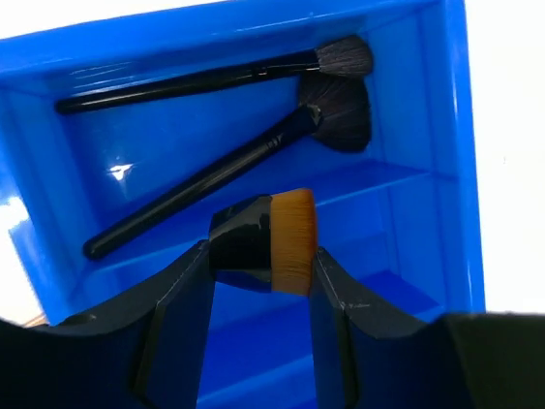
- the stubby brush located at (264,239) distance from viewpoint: 12.9 cm
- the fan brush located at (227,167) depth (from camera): 20.0 cm
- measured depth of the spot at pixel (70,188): 18.1 cm
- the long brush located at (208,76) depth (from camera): 20.9 cm
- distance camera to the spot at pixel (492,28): 26.6 cm
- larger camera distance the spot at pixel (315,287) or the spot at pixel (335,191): the spot at pixel (335,191)
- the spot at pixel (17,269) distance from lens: 21.1 cm
